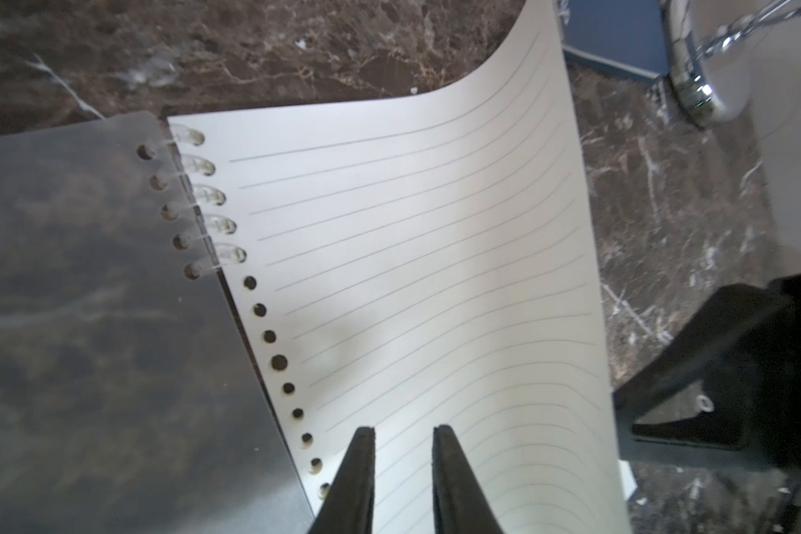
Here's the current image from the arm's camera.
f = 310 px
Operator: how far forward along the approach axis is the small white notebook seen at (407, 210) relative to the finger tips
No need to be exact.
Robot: 8 cm
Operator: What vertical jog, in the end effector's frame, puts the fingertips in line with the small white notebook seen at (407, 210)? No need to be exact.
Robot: 4 cm up
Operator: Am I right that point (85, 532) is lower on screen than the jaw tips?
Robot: yes
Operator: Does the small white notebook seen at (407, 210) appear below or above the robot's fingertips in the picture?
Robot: above
